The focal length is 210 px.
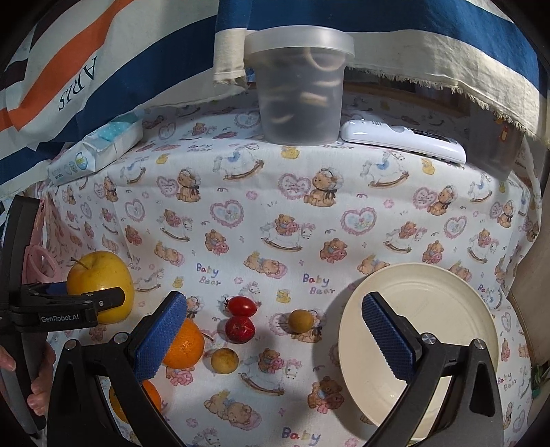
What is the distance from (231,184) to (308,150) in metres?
0.08

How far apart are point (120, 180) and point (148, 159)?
0.05 m

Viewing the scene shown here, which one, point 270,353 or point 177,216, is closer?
point 270,353

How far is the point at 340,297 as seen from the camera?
214 millimetres

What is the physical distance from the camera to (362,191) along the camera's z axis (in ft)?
0.59

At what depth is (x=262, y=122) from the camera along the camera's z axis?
0.610ft

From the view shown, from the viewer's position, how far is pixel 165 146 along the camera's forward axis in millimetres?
229

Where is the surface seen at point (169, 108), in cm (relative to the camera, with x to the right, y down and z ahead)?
(-18.0, -20.9, 28.1)

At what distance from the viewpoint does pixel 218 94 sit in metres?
0.21

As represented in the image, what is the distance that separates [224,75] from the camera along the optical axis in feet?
0.41

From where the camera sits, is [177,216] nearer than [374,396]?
No

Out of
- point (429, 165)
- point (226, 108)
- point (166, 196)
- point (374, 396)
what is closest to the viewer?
point (374, 396)

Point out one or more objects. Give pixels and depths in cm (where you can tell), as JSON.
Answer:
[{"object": "cloth", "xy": [275, 193], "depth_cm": 19.2}, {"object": "striped blanket", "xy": [103, 69]}, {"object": "cream plate", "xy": [430, 309], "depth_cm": 17.4}, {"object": "frosted lidded tub", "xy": [300, 93], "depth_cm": 14.5}, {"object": "white remote", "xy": [406, 141], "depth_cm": 15.7}]

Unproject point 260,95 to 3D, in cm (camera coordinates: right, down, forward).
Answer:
(-1.3, -12.5, 16.4)

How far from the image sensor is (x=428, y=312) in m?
0.17

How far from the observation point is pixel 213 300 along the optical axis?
0.722 ft

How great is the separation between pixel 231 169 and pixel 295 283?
0.14 meters

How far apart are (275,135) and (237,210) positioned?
0.08m
